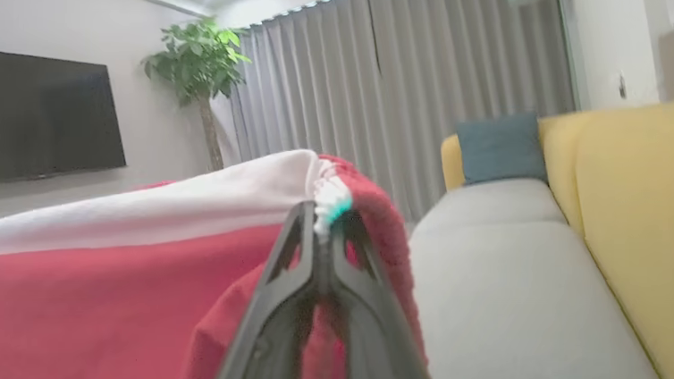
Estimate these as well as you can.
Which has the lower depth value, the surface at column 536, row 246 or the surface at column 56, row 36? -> surface at column 536, row 246
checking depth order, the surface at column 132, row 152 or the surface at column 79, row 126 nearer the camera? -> surface at column 79, row 126
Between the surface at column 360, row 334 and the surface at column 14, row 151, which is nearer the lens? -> surface at column 360, row 334
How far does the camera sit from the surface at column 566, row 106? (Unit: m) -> 3.31
